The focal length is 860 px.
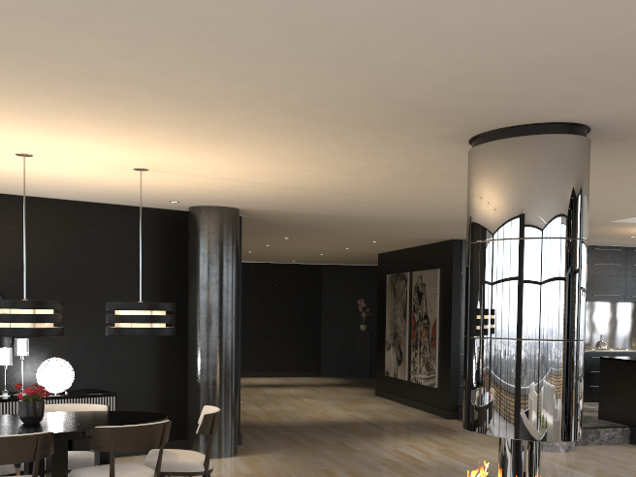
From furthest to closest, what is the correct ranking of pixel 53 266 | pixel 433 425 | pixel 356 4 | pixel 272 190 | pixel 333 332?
pixel 333 332 > pixel 433 425 > pixel 53 266 > pixel 272 190 > pixel 356 4

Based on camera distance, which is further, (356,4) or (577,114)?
(577,114)

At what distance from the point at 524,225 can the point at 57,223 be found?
5.63 meters

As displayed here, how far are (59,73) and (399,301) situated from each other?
37.0 feet

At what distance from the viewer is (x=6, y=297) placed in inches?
343

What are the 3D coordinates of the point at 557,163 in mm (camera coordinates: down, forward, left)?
(-429, 4930, -1377)

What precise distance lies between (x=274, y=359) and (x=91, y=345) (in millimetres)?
11457

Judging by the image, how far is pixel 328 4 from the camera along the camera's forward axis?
321cm

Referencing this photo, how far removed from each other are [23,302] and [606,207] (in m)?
5.73

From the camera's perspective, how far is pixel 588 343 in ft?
46.2

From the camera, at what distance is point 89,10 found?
337cm

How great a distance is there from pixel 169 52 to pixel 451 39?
3.99ft

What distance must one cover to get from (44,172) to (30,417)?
212cm

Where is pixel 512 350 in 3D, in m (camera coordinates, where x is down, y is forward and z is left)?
(0.66, 4.95, -1.15)

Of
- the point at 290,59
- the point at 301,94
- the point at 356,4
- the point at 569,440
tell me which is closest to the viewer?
the point at 356,4

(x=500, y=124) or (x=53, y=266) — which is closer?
(x=500, y=124)

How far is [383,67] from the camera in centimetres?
398

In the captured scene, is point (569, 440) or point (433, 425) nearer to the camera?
point (569, 440)

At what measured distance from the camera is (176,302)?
9.79m

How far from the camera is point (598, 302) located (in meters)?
14.2

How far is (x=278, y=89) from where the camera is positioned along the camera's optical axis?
4.43 meters

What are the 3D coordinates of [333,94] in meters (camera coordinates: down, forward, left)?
(-0.72, 4.49, -0.08)

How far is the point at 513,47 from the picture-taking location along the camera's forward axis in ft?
11.9
